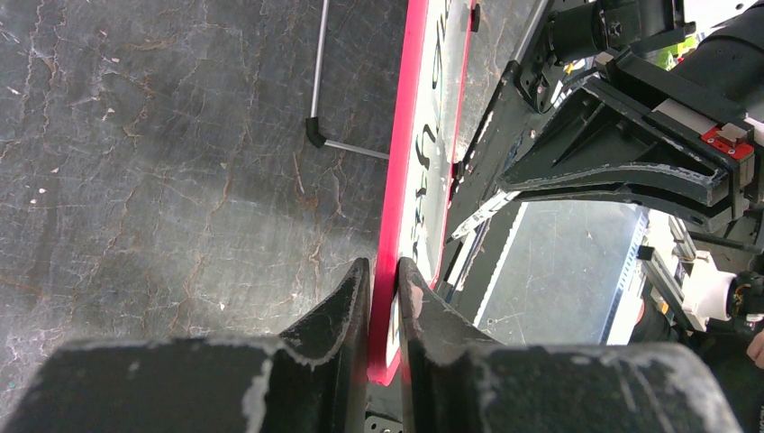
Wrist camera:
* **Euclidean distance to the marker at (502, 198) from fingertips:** 0.150 metres
